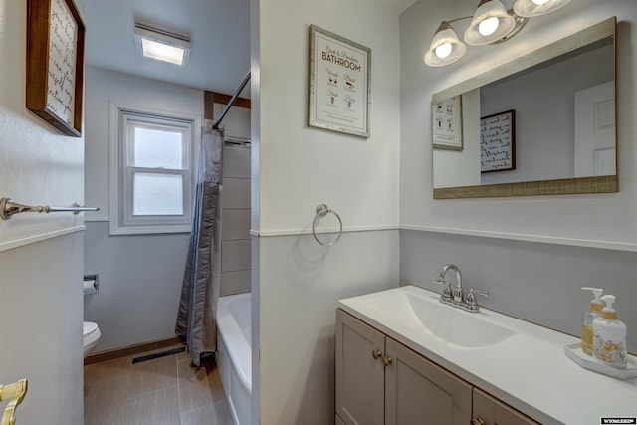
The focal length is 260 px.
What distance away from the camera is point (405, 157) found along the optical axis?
1527 millimetres

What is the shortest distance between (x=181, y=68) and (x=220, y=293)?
2.03m

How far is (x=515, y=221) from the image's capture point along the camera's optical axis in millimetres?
1057

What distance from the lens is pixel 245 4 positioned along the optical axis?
1.54m

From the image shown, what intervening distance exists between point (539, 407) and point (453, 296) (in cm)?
64

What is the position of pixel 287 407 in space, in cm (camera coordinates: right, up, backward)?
(-15, -91, -122)

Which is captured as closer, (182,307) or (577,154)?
(577,154)

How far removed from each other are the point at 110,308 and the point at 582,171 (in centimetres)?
316

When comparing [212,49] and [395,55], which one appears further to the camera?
[212,49]

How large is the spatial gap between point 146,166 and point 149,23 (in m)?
1.22

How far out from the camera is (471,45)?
3.86 feet

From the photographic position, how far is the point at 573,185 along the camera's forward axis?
900 mm

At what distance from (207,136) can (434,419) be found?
90.5 inches

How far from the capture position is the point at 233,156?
2600mm

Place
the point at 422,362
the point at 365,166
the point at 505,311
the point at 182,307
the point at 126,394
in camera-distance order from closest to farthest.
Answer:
the point at 422,362
the point at 505,311
the point at 365,166
the point at 126,394
the point at 182,307

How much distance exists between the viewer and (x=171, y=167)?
101 inches

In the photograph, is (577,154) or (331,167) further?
(331,167)

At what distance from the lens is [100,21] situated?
1.66 m

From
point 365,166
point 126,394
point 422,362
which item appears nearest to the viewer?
point 422,362

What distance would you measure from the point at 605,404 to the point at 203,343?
2316 mm

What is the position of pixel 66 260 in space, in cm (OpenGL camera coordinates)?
(-102, -19, -105)

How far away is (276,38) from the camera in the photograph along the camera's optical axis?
1164 millimetres

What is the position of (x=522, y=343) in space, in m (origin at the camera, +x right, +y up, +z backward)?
(0.67, -0.44, -0.86)
